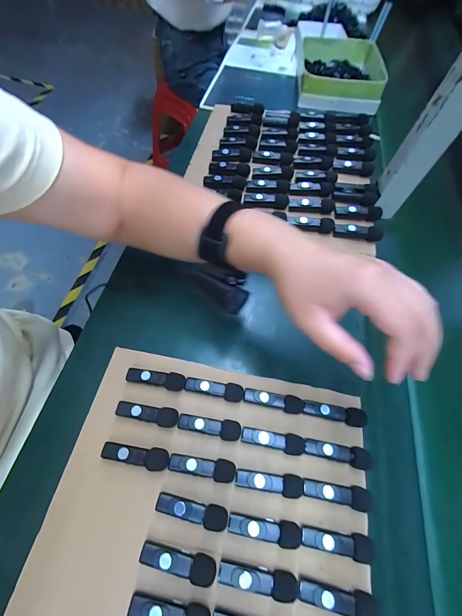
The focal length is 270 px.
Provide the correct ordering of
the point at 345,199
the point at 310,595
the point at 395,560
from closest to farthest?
the point at 310,595, the point at 395,560, the point at 345,199

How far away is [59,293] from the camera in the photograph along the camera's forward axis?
1.182m

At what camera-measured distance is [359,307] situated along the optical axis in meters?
0.178

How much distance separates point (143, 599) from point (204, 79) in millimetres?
1353

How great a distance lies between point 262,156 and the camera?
43.8 cm

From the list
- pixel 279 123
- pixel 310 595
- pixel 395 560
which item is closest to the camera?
pixel 310 595

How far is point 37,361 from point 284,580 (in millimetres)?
343

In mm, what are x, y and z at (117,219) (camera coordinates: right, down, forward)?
(-120, -93, 286)

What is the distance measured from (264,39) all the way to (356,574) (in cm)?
115.7

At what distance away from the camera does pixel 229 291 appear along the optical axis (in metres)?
0.268

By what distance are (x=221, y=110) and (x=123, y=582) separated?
0.691 metres

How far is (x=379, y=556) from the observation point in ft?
0.774

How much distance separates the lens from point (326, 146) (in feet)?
1.474

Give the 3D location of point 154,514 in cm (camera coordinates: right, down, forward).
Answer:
(-7.2, 19.3, 25.2)

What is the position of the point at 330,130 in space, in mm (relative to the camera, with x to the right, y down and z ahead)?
(174, -309, 470)

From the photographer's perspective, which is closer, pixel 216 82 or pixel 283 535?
pixel 283 535

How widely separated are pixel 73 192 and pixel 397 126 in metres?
0.944

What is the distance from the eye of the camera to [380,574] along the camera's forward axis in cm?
23.1

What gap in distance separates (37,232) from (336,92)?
1.214m

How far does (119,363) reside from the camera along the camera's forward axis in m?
0.316

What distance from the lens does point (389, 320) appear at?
17.2 centimetres

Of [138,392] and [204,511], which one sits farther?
[138,392]

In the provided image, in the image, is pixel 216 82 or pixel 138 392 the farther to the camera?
pixel 216 82
